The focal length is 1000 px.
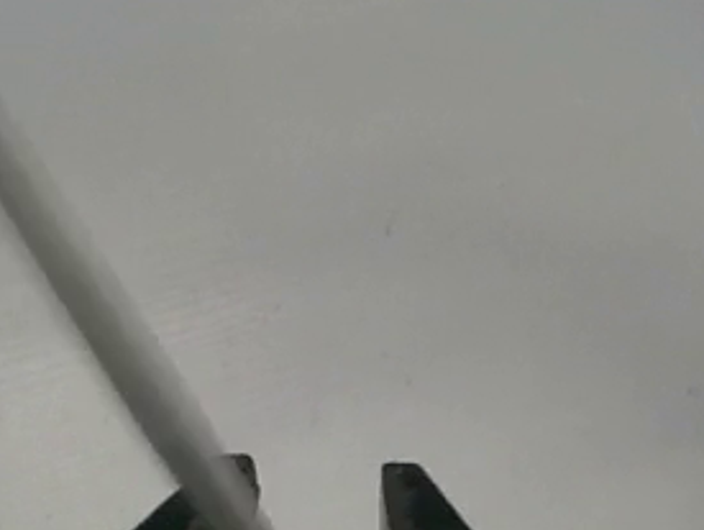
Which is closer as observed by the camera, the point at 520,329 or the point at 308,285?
the point at 308,285

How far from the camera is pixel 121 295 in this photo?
371mm

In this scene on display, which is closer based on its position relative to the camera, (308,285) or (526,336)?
(308,285)

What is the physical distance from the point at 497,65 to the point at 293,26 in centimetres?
12.1

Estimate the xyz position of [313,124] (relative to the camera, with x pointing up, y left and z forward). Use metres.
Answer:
(0.060, 0.016, 0.442)

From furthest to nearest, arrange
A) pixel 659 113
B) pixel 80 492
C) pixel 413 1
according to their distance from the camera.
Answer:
pixel 659 113 > pixel 413 1 > pixel 80 492

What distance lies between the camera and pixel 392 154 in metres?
0.464

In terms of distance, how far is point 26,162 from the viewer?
1.193 ft

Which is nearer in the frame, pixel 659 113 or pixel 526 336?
pixel 526 336

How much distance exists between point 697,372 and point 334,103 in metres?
0.260

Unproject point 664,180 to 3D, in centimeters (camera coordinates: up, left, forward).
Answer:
(4.7, -17.7, 57.4)

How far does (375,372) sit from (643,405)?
0.173 metres

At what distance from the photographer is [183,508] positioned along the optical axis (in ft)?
0.383

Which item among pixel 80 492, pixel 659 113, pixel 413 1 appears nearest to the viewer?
pixel 80 492

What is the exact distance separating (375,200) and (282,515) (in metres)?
0.147

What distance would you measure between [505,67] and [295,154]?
144mm

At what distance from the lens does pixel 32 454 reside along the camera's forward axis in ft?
1.112

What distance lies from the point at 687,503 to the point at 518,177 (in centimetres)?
19.6

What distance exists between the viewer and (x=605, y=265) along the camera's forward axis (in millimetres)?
529

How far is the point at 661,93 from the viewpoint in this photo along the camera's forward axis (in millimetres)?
592

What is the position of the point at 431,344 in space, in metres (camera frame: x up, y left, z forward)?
(-0.036, -0.036, 0.450)

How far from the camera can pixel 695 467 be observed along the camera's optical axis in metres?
0.535

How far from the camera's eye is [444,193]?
1.563ft
